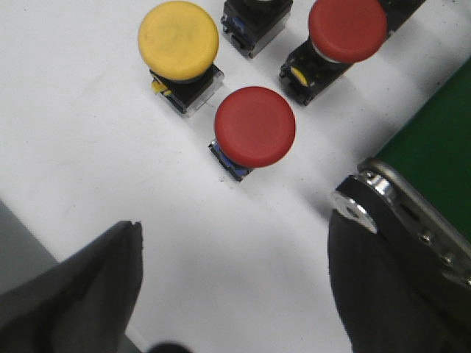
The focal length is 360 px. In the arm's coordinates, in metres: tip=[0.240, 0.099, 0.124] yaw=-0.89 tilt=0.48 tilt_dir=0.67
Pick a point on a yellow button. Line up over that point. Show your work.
Yellow button: pixel (179, 37)
Spot straight below the gripper: (229, 235)
Error right in the image ≈ -0.027 m
Error up in the image ≈ 0.097 m
Image right, in the arm's axes = (cos(yaw), sin(yaw)) = (cos(-0.89), sin(-0.89)) = (0.629, -0.777)
Image up, in the arm's axes = (-sin(yaw), cos(yaw)) = (0.777, 0.629)
Move = error right * image right + error up * image up = -0.027 * (0.629, -0.777) + 0.097 * (0.777, 0.629) = (0.058, 0.082) m
Goal = tip + move = (0.240, 0.099) + (0.058, 0.082) = (0.298, 0.181) m
Distance to move = sqrt(0.058^2 + 0.082^2) = 0.100 m
Lined up before the move (within 0.02 m)? 0.100 >= 0.02, so no
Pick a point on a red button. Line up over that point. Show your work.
Red button: pixel (254, 121)
Spot straight below the gripper: (229, 235)
Error right in the image ≈ 0.010 m
Error up in the image ≈ 0.058 m
Image right, in the arm's axes = (cos(yaw), sin(yaw)) = (cos(-0.89), sin(-0.89)) = (0.629, -0.777)
Image up, in the arm's axes = (-sin(yaw), cos(yaw)) = (0.777, 0.629)
Move = error right * image right + error up * image up = 0.010 * (0.629, -0.777) + 0.058 * (0.777, 0.629) = (0.051, 0.029) m
Goal = tip + move = (0.240, 0.099) + (0.051, 0.029) = (0.291, 0.128) m
Distance to move = sqrt(0.051^2 + 0.029^2) = 0.059 m
Lined up before the move (within 0.02 m)? 0.059 >= 0.02, so no
